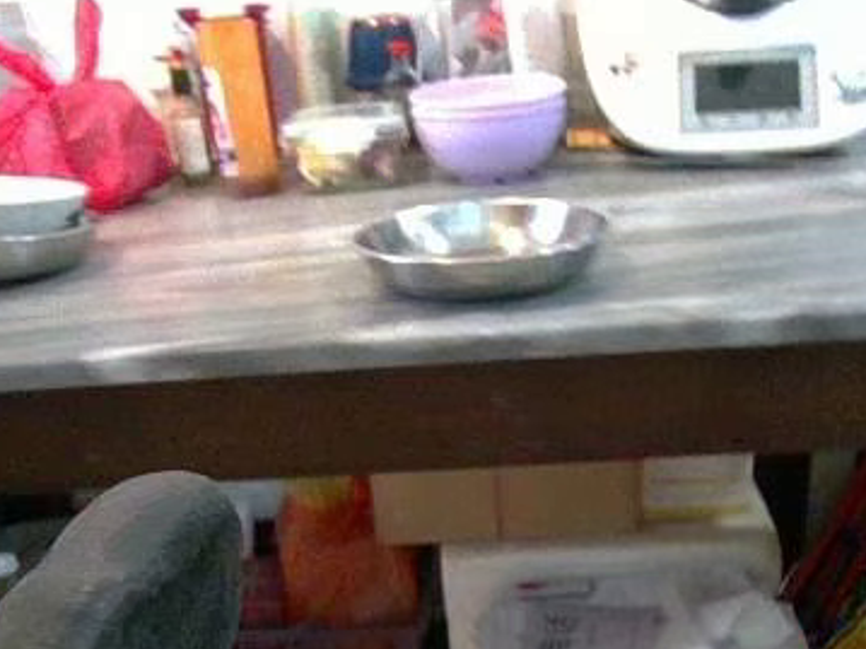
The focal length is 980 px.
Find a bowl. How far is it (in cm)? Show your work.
Location: (507, 264)
Edges: (366, 259), (600, 241)
Span in the image = sqrt((600 - 366)**2 + (259 - 241)**2) = 235 px
Actual span ~ 13.1 cm
Distance from the camera = focal length * actual span / span in the image = 980 * 13.1 / 235 = 54.6 cm
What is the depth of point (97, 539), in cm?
8.0
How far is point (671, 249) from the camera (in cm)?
63.1
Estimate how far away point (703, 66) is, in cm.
86.6
